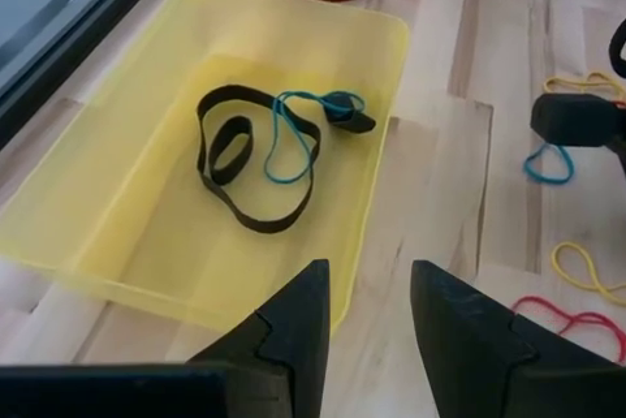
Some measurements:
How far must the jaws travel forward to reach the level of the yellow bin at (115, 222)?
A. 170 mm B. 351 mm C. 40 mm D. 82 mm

A

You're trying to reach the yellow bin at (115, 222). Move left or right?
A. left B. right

A

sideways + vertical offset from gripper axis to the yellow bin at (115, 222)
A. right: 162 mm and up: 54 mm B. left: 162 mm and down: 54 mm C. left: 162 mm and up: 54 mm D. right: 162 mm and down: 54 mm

B

